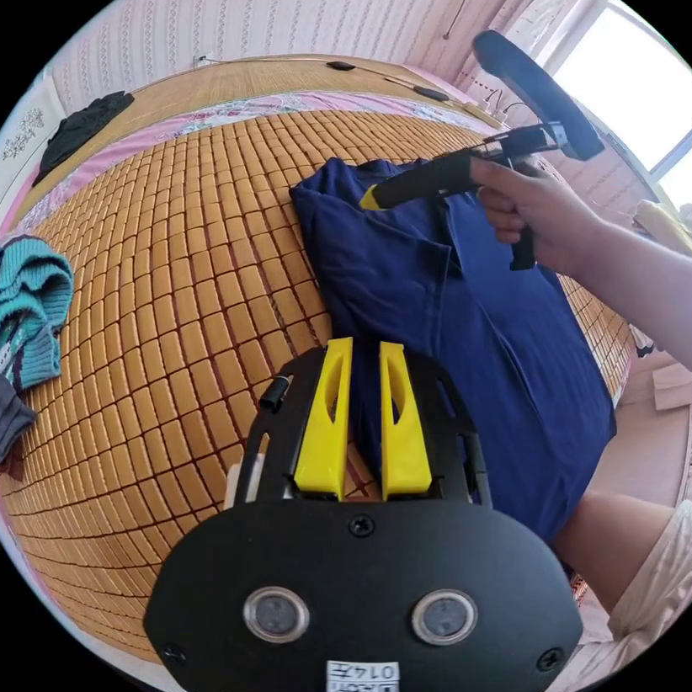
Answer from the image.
Prompt: Which lies at a shorter distance from the camera: the bamboo mat near (183,264) or the point at (279,226)?
Response: The bamboo mat near (183,264).

Prompt: distance from camera to the dark blue short-sleeve shirt near (469,332) in cm?
Response: Roughly 30.7 centimeters.

Prompt: Determine the distance from the bamboo mat near (183,264) to the point at (534,471). Measure in cm.
Response: Roughly 59.7 centimeters.

Prompt: The point at (290,252) — depth in cm?
Response: Roughly 31.3 centimeters.

Prompt: Depth estimate for the point at (364,234), please. Measure in cm.
Response: Roughly 32.3 centimeters.

Prompt: What's the camera depth reading for the point at (534,471) in cm?
Response: Roughly 25.9 centimeters.

